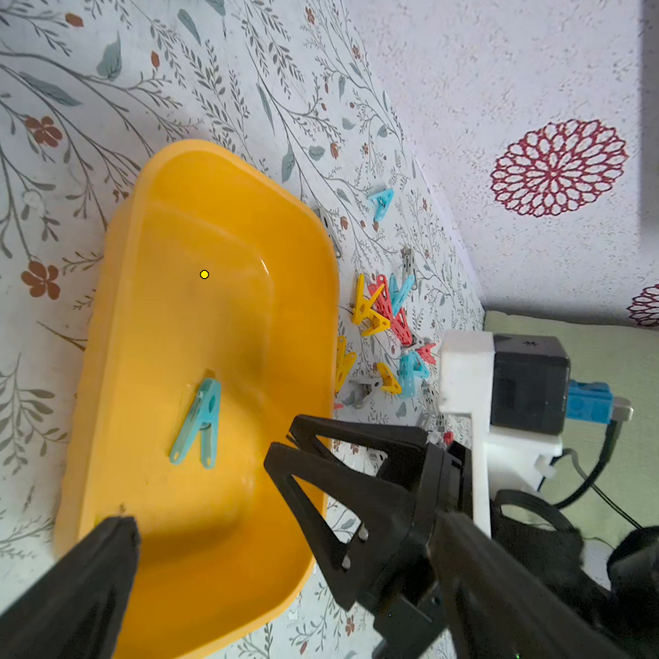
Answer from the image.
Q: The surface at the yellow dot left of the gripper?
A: yes
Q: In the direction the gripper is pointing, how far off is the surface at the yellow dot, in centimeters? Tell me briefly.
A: I'd say 18.2 centimetres.
